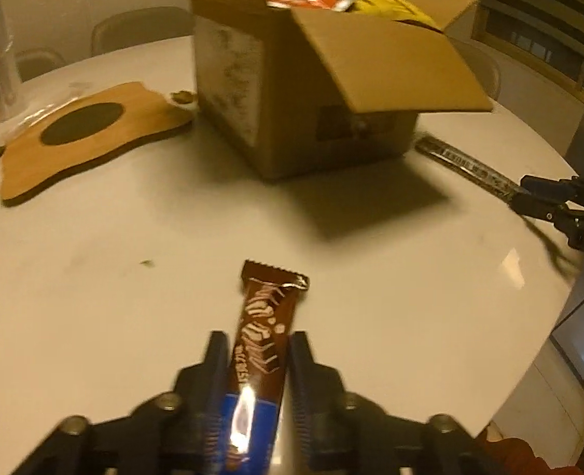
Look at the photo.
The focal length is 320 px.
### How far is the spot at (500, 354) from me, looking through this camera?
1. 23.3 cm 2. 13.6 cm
2

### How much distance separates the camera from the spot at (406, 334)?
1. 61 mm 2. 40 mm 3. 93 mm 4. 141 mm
4

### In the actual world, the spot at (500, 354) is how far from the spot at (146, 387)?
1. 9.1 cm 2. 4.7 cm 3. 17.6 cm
3

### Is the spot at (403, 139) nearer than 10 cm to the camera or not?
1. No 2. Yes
1

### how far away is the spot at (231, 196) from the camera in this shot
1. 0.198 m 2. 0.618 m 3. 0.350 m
1

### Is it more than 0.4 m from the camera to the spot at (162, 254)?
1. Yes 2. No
2

